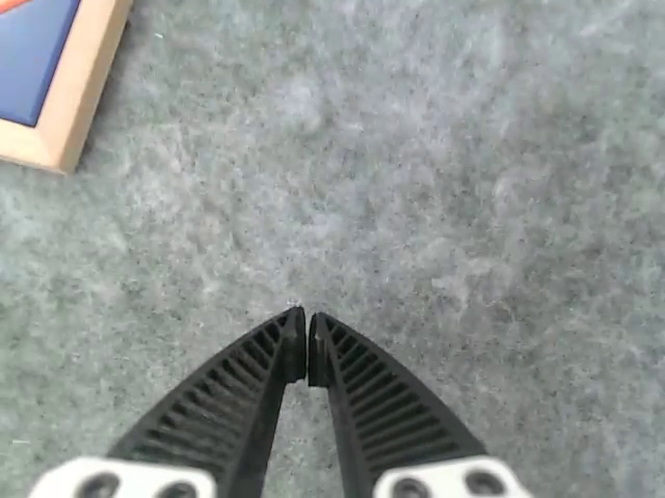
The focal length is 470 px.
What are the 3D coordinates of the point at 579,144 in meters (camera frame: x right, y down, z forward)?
(0.074, -0.033, 0.149)

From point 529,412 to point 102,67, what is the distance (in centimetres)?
16.1

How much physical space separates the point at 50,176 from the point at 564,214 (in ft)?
0.508

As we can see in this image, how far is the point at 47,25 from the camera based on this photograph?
134mm

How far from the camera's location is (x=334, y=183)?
0.143 metres

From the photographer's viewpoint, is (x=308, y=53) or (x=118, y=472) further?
(x=308, y=53)

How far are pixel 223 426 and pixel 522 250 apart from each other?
3.98 inches

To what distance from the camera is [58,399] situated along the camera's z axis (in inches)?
5.12

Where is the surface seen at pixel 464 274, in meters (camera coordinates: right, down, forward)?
(0.037, 0.008, 0.142)

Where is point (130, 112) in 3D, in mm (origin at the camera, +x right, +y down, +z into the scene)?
(-64, -41, 141)

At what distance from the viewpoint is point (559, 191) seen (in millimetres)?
147

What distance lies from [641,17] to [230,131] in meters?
0.141

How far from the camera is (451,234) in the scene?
143mm

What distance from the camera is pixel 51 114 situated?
0.131m

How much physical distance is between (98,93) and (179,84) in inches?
0.90

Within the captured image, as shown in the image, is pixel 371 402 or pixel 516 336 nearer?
pixel 371 402

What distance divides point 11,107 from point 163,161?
4.2 centimetres

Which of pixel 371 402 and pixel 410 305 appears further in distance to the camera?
pixel 410 305

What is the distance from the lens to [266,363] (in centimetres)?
10.8

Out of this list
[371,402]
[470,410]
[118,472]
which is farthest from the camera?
[470,410]

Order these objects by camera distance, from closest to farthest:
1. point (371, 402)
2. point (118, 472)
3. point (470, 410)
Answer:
point (118, 472), point (371, 402), point (470, 410)

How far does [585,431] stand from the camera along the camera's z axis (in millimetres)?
139

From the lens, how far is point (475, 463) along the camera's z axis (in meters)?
0.075
